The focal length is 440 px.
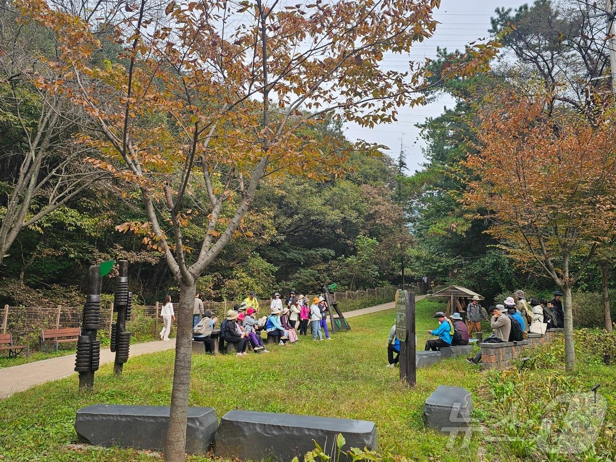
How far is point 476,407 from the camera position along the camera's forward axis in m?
6.09

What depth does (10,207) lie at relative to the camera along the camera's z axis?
13.4 meters

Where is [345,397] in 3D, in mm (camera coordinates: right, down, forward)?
(550, 2471, 6570)

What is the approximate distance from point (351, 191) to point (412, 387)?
2726 centimetres

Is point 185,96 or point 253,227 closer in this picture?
point 185,96

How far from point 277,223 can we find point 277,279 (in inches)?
191

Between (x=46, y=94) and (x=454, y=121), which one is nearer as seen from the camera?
(x=46, y=94)

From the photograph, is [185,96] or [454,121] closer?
[185,96]

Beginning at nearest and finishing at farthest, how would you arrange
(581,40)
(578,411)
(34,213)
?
(578,411)
(34,213)
(581,40)

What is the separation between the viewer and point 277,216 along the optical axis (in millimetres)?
29859

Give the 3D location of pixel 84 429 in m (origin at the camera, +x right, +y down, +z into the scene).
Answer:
(-2.45, 2.17, 4.86)

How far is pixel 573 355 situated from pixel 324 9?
25.1 ft

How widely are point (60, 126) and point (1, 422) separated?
1058cm

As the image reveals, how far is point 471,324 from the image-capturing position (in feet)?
55.5

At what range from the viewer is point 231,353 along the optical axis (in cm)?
1181

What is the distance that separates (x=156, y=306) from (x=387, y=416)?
13.1 m

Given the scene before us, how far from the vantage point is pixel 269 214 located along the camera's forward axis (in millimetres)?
25312

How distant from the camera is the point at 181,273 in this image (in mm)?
4227

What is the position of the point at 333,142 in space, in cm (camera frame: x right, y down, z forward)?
(33, -112, 566)

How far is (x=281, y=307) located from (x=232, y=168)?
1064cm

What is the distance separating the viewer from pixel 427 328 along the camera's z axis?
2100 centimetres

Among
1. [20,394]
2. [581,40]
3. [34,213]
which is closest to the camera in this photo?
[20,394]

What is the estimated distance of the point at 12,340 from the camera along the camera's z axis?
42.5 ft
